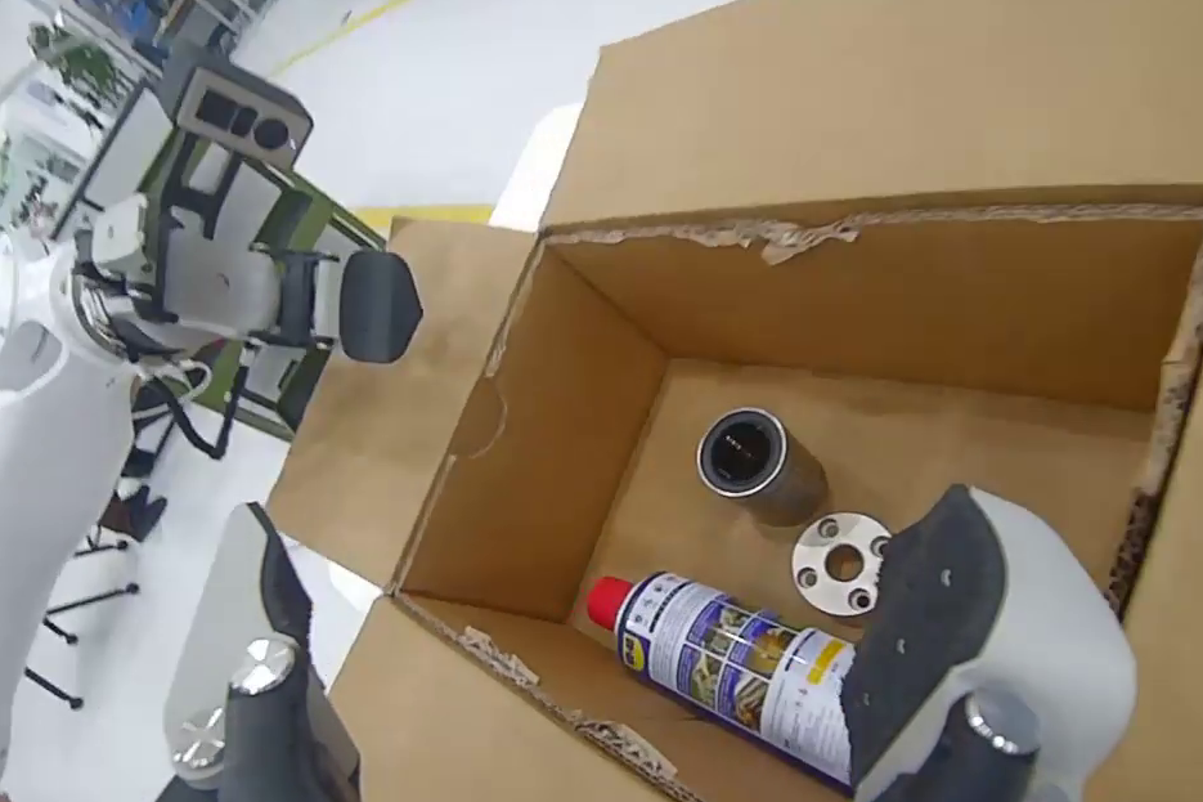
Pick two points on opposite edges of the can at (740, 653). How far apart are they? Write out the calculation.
Physical span ≈ 5.7 cm
Edges: (707, 713), (762, 614)
Span in pixels = √((762 − 707)² + (713 − 614)²) = 113 px
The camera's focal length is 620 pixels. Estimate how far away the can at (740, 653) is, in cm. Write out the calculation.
Distance from the camera = focal length × physical span ÷ span in pixels = 620 × 5.7 ÷ 113 = 31.3 cm
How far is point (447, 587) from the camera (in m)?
0.36
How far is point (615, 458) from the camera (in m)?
0.45
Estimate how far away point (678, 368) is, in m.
0.46
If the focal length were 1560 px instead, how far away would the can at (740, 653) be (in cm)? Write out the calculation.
Distance from the camera = focal length × physical span ÷ span in pixels = 1560 × 5.7 ÷ 113 = 78.7 cm
